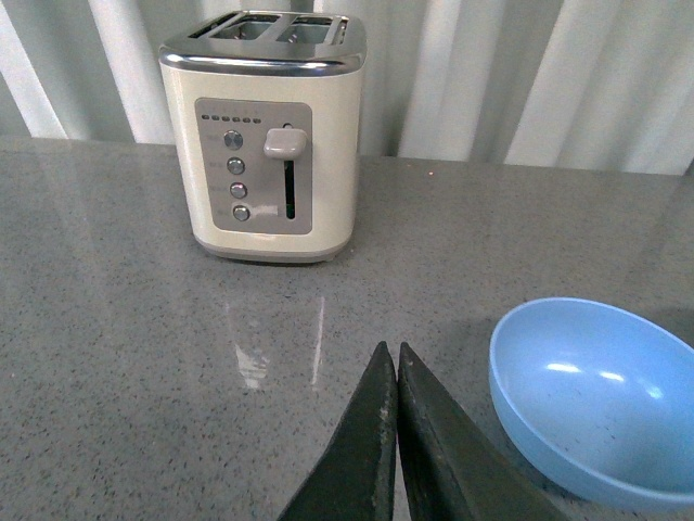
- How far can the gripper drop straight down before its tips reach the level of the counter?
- 16.4cm
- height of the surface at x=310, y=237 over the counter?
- 4.5cm
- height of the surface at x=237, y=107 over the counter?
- 15.3cm
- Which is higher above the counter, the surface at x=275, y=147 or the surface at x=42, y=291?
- the surface at x=275, y=147
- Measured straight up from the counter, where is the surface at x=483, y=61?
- 14.5cm
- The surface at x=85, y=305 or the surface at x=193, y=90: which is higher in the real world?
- the surface at x=193, y=90
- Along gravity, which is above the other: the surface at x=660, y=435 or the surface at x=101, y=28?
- the surface at x=101, y=28
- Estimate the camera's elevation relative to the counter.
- 24.0cm
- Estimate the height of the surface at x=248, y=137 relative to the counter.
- 13.2cm
